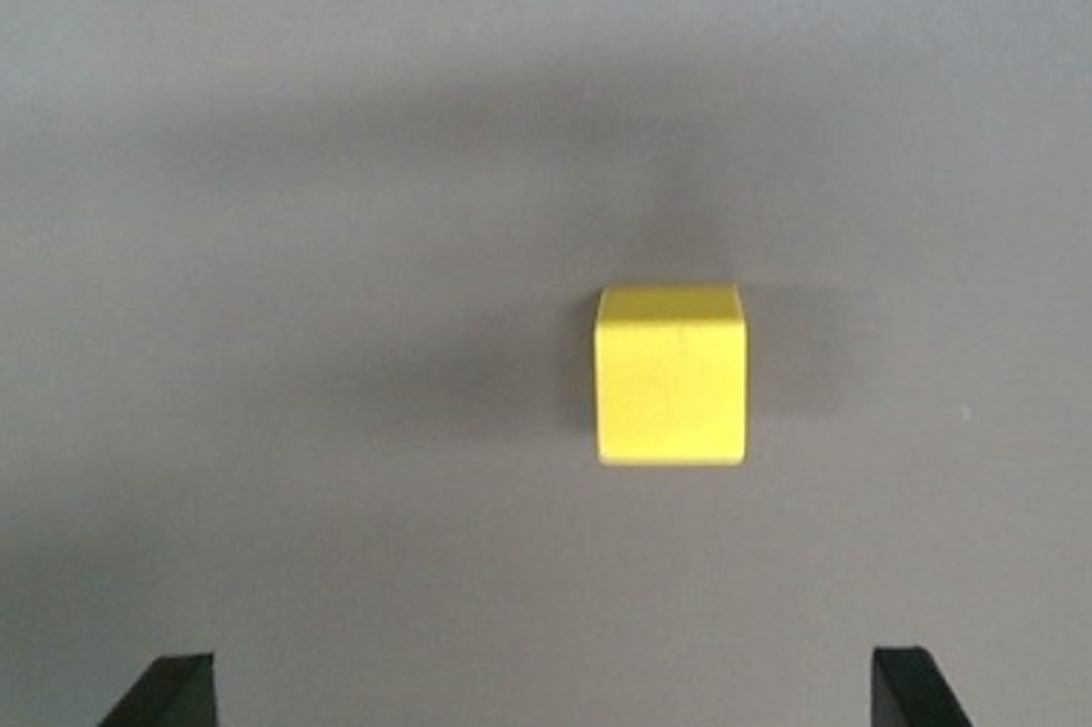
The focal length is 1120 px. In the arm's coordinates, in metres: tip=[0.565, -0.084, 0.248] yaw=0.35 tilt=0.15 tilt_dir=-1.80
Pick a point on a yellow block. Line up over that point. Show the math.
Yellow block: pixel (665, 340)
Going straight down, the gripper lands at: (637, 265)
Gap right in the image: about 0.012 m
Gap up in the image: about -0.015 m
Image right, in the arm's axes = (cos(yaw), sin(yaw)) = (cos(0.35), sin(0.35)) = (0.939, 0.343)
Image up, in the arm's axes = (-sin(yaw), cos(yaw)) = (-0.343, 0.939)
Move = gap right * image right + gap up * image up = 0.012 * (0.939, 0.343) + (-0.015) * (-0.343, 0.939) = (0.016, -0.010) m
Goal = tip + move = (0.565, -0.084) + (0.016, -0.010) = (0.581, -0.094) m
Distance to move = sqrt(0.016^2 + (-0.010)^2) = 0.019 m
Lined up before moving (within 0.02 m)? 0.019 < 0.02, so yes
